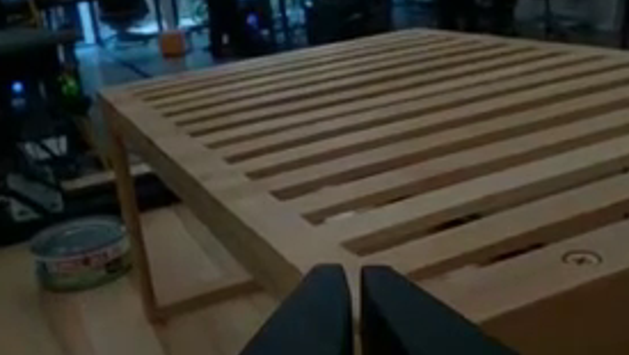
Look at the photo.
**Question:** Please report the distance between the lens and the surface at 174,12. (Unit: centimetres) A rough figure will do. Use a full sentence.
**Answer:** The surface at 174,12 is at a depth of 413 centimeters.

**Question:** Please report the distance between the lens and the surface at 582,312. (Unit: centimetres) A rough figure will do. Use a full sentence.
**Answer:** The surface at 582,312 is at a depth of 16 centimeters.

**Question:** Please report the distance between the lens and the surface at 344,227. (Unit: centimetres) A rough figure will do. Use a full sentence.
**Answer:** The surface at 344,227 is at a depth of 20 centimeters.

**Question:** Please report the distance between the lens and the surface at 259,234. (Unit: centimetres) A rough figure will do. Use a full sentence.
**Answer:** The surface at 259,234 is at a depth of 20 centimeters.

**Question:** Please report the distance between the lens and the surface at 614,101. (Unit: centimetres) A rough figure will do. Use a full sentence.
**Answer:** The surface at 614,101 is at a depth of 30 centimeters.

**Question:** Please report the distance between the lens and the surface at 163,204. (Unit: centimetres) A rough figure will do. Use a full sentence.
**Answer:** The surface at 163,204 is at a depth of 78 centimeters.

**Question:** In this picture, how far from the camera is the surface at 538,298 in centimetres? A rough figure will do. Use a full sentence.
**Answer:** The depth of the surface at 538,298 is 16 centimeters.

